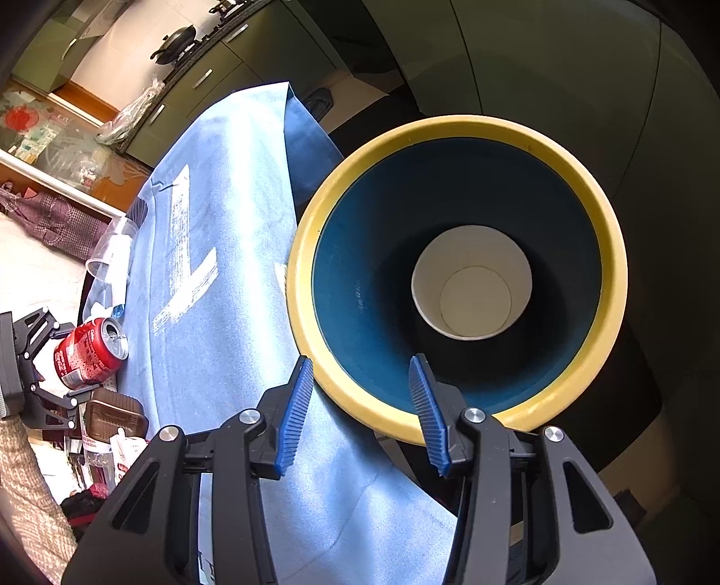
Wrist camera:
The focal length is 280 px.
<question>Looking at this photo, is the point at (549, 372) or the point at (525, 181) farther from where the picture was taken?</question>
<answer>The point at (525, 181).</answer>
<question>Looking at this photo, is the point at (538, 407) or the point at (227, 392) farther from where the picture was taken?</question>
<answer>The point at (227, 392).</answer>
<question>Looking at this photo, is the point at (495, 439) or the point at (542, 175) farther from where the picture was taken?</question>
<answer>The point at (542, 175).</answer>
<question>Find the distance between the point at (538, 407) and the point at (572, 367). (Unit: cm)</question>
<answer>About 2.8 cm.</answer>
